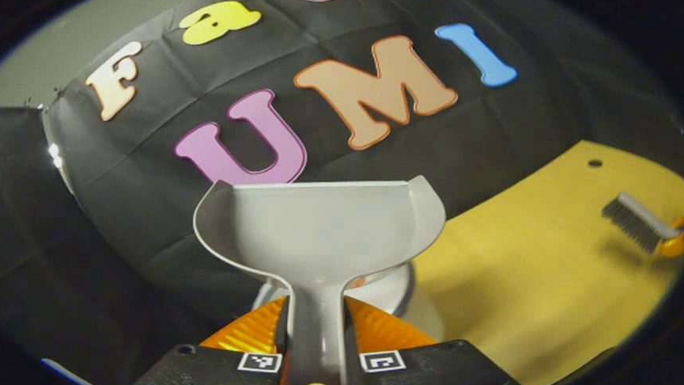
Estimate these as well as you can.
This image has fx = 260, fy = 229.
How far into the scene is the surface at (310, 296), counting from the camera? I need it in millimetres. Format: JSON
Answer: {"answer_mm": 130}
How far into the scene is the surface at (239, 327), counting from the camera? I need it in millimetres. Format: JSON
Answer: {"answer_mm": 90}
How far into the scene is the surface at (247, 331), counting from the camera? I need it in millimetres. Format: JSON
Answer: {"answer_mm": 88}
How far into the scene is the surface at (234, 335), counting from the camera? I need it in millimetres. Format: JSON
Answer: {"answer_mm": 83}
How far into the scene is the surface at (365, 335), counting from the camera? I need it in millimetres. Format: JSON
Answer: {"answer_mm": 90}
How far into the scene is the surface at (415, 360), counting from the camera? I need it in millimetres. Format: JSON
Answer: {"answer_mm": 63}
